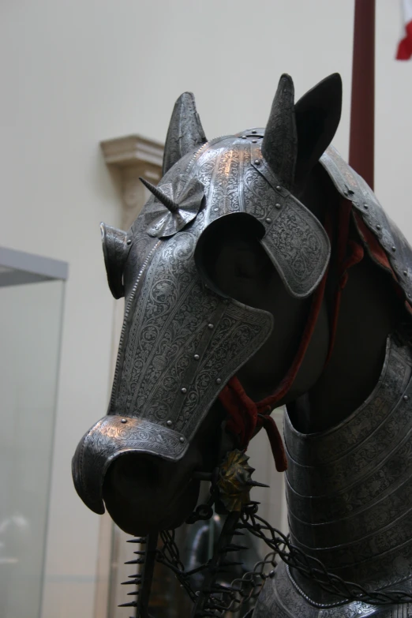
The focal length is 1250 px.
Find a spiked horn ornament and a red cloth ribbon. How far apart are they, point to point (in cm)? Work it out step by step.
Spiked horn ornament: at (174, 204), depth ≈ 178.8 cm
Red cloth ribbon: at (251, 421), depth ≈ 176.1 cm
Offset across the image ≈ 32.5 cm
Depth offset = 178.8 − 176.1 = 2.7 cm
Distance = √(offset across the image² + depth offset²) = √(32.5² + 2.7²) = 32.6 cm
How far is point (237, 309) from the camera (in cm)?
173.4
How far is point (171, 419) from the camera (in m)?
1.701
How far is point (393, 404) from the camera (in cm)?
188.4
